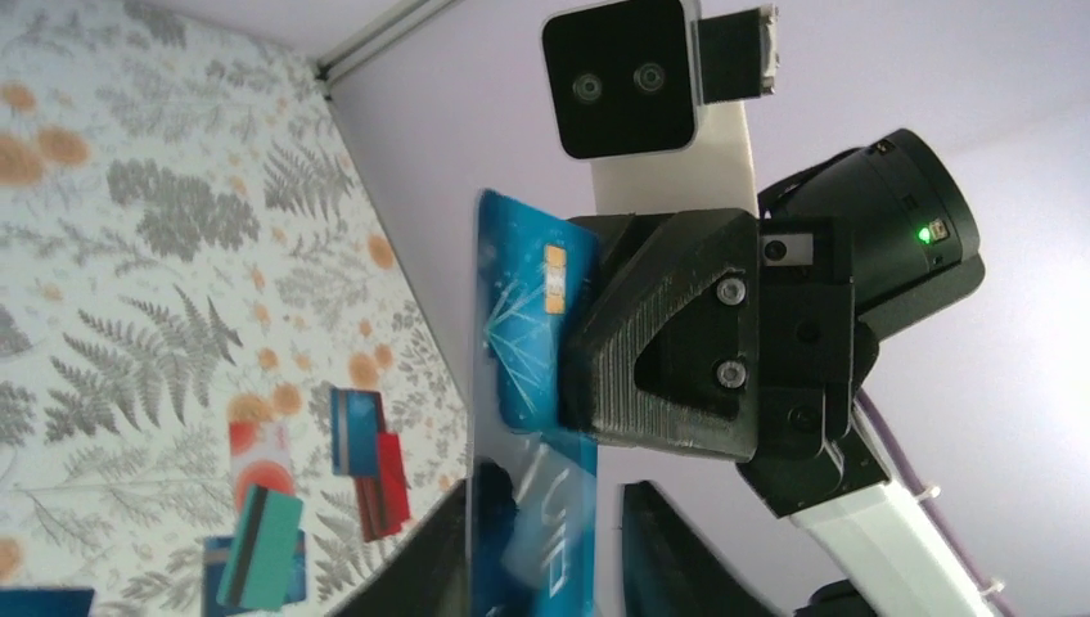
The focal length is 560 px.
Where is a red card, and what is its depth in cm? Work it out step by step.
Position in the image: (391, 465)
Edge pixels: (387, 434), (399, 524)
Size in pixels = √((399 − 387)² + (524 − 434)²) = 91 px
True size ≈ 9.2 cm
Depth = focal length × true size ÷ size in pixels = 560 × 9.2 ÷ 91 = 56.6 cm
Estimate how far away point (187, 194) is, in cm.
47.7
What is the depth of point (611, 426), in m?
0.10
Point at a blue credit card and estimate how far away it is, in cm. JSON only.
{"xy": [531, 552], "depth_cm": 8.5}
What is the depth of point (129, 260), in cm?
41.2
